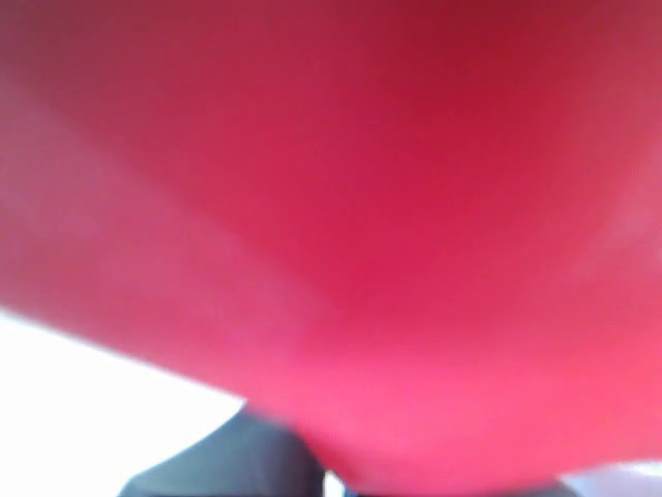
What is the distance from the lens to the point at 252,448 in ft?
0.21

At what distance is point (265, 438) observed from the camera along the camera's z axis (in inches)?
2.66

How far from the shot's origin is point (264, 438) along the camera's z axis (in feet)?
0.22

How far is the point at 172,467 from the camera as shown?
0.191 feet

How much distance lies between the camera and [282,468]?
59 mm
